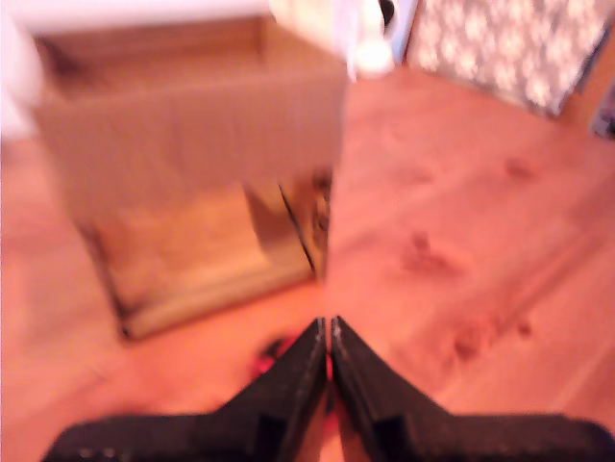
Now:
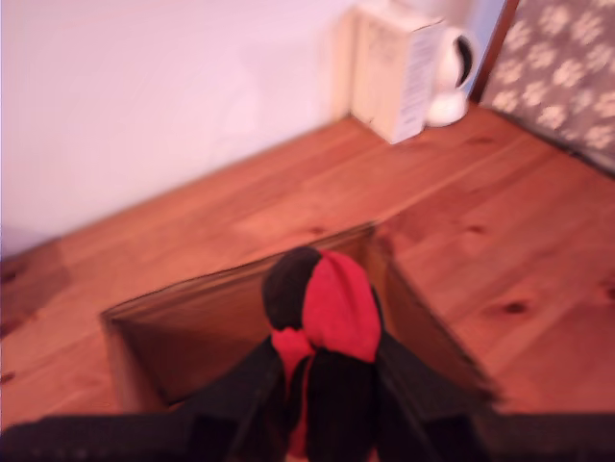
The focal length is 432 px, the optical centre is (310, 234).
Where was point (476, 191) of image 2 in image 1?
[397, 112]
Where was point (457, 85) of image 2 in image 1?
[382, 31]
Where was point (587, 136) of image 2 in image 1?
[497, 79]
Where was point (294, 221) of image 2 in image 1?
hidden
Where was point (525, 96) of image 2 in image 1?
[444, 51]
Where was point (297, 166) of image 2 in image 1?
hidden
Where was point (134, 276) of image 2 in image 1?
hidden
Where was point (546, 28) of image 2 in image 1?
out of view
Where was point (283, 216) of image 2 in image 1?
hidden
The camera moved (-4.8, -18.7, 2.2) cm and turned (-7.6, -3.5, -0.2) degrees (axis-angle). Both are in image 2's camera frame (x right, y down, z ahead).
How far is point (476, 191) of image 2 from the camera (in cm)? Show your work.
Match in image 1: (397, 112)
Lens distortion: small
Without the rotation = (397, 112) rotated by (7.6, 3.5, 0.2) degrees = (430, 45)
Parallax in y = 45 − 191 = -146 px
Pixels from centre = 45 − 234 = -189 px
Depth = (focal length × move down − pixels from centre × move ahead) / parallax = (432 × (-18.7) − (-189) × 2.2) / (-146) = (-8078.4 − (-415.8)) / (-146) = -7662.6 / (-146) = 52.5 cm
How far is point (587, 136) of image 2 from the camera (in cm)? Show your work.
Match in image 1: (497, 79)
Lens distortion: small
Without the rotation = (497, 79) rotated by (7.6, 3.5, 0.2) degrees = (543, 5)
Parallax in y = 5 − 136 = -131 px
Pixels from centre = 5 − 234 = -229 px
Depth = (focal length × move down − pixels from centre × move ahead) / parallax = (432 × (-18.7) − (-229) × 2.2) / (-131) = (-8078.4 − (-503.8)) / (-131) = -7574.6 / (-131) = 57.8 cm
